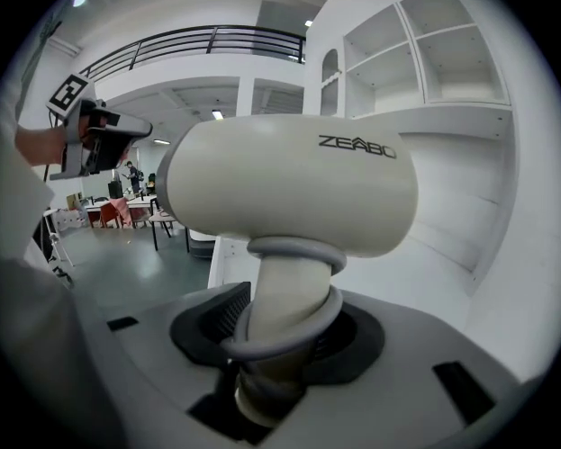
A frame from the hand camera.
Q1. Is the camera more than 0.1 metres away from pixel (293, 246)?
A1. No.

Q2. Can you tell how far pixel (185, 265) is from the camera? (Unit: m) Digits only.
A2. 1.44

Q3. Need to know if pixel (277, 98) is further from the camera than pixel (308, 95).
A3. Yes.

